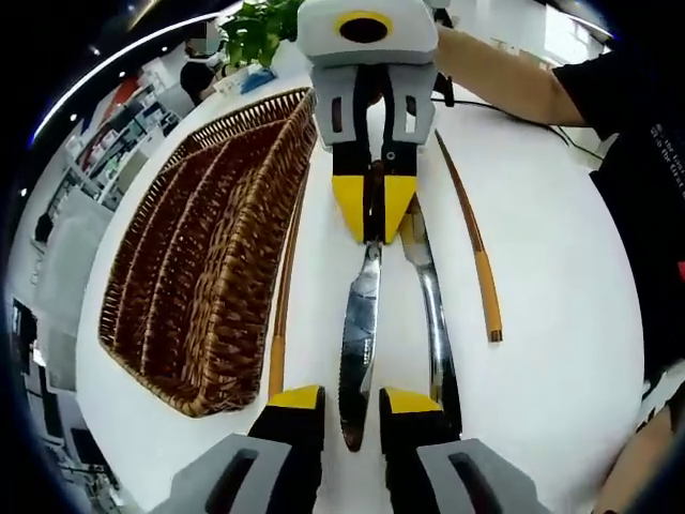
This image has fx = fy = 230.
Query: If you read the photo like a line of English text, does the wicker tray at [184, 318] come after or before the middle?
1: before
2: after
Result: 1: before
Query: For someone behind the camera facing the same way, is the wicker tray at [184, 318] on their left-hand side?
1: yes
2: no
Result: 1: yes
